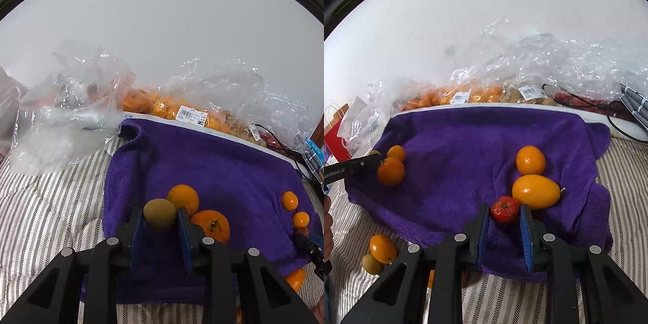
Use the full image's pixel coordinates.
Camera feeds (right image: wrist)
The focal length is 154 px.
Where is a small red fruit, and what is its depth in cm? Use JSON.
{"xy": [504, 209], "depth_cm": 11.2}
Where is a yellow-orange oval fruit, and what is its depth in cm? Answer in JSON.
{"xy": [535, 191], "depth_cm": 12.3}
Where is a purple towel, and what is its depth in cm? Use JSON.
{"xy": [464, 139], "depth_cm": 23.0}
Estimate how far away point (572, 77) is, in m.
0.25
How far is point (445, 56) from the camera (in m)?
0.32
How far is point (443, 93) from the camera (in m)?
0.35
